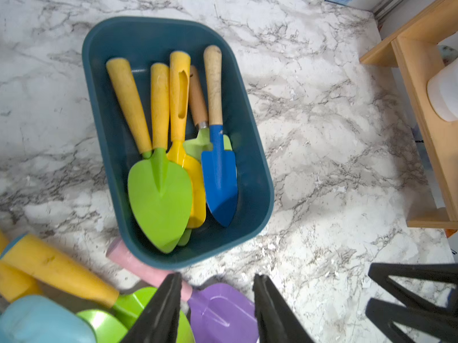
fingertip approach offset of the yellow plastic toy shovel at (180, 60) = 20.1 cm
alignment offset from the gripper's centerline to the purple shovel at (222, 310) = right 0.8 cm / down 15.3 cm
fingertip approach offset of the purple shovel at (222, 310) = 7.6 cm
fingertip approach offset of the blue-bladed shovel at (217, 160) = 16.6 cm
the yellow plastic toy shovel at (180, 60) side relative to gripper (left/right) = left
